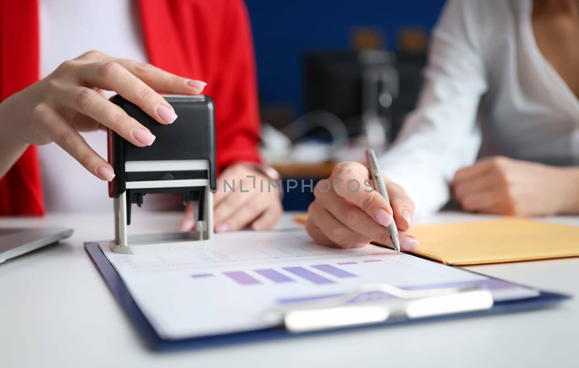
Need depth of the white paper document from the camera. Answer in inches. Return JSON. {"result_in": 16.2}
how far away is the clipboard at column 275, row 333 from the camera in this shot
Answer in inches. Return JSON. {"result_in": 13.6}
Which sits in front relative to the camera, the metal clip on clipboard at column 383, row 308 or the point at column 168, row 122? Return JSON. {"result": "metal clip on clipboard at column 383, row 308"}
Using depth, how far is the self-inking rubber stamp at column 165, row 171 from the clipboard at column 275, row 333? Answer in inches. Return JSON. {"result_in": 7.2}
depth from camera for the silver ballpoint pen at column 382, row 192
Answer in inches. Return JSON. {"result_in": 19.8}
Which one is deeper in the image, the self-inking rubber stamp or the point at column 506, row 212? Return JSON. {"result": "point at column 506, row 212"}
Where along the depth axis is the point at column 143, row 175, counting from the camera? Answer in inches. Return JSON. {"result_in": 19.2}
